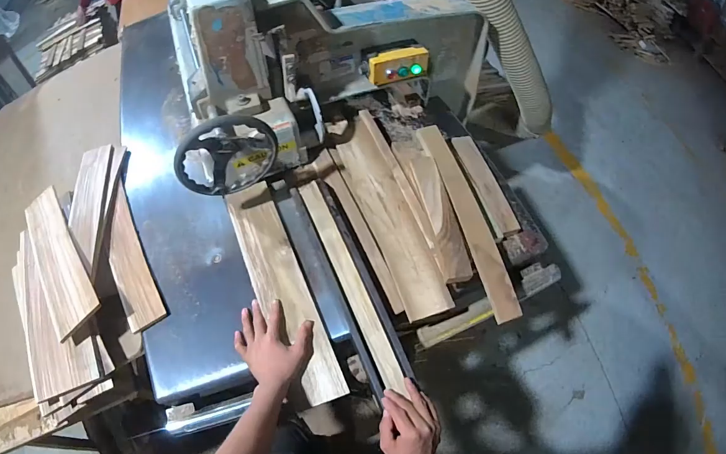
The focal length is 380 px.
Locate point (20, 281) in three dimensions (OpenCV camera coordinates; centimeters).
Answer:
(-84.7, 11.8, 66.0)

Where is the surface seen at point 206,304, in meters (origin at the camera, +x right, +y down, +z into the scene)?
(-0.310, 0.152, 0.703)

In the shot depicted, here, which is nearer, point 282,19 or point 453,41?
point 282,19

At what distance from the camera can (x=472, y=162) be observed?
882mm

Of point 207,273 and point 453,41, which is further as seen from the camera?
point 453,41

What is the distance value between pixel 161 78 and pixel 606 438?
7.820ft

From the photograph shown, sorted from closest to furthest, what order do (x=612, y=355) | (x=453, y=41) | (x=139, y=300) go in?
(x=139, y=300) → (x=453, y=41) → (x=612, y=355)

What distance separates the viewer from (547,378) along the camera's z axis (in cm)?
145.2

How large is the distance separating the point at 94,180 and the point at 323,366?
76.1cm

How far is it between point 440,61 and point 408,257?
58.6 cm

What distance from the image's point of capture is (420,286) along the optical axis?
71.0 cm

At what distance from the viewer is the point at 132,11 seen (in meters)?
1.536

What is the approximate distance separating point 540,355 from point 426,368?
535mm

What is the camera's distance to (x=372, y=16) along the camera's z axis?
2.539 feet

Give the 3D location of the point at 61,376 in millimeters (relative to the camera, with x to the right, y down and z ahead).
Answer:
(-590, 292, 536)

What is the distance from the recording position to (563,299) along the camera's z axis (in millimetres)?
1628

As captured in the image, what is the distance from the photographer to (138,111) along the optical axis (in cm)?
100.6

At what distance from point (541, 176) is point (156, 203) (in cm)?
201.7

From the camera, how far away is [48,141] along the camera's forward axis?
987mm

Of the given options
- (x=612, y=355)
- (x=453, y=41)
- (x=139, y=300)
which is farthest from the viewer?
(x=612, y=355)

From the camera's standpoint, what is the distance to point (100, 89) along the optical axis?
1125 millimetres

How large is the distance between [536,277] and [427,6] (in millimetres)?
687

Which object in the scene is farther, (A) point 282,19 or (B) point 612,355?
(B) point 612,355
